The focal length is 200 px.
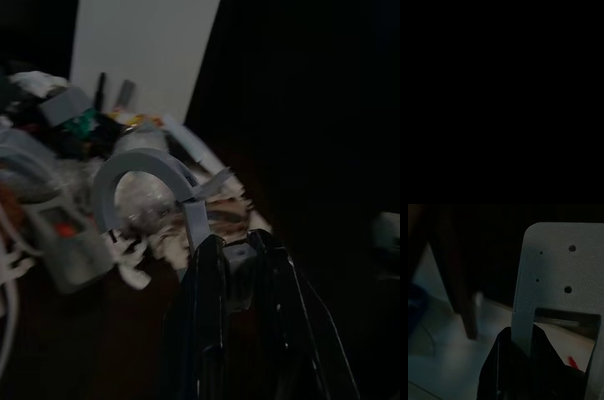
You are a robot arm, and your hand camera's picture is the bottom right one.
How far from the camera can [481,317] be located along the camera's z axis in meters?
0.933

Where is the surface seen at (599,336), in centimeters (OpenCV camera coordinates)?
(3.7, 1.4, 7.8)

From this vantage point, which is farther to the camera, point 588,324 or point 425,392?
point 425,392

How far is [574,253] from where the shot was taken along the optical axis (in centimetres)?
8.6

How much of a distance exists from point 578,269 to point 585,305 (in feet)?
0.052

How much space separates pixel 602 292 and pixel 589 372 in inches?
1.35

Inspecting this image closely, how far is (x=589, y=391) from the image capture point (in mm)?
84

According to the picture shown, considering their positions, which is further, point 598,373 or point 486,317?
point 486,317

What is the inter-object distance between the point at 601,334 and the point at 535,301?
0.095ft

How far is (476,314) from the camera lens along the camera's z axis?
3.030 feet

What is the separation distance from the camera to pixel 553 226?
0.091m

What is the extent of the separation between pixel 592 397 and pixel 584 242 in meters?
0.068

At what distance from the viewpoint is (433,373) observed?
926mm

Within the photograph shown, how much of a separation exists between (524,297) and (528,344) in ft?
0.066

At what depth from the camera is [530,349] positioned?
0.084 m

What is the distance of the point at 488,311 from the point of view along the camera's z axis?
35.38 inches

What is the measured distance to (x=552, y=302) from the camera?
3.22 inches

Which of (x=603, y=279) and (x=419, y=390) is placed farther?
(x=419, y=390)

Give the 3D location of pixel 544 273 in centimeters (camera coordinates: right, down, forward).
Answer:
(1.7, -1.3, 8.6)

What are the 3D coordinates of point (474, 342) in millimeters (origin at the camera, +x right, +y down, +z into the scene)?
(-168, 215, 1042)
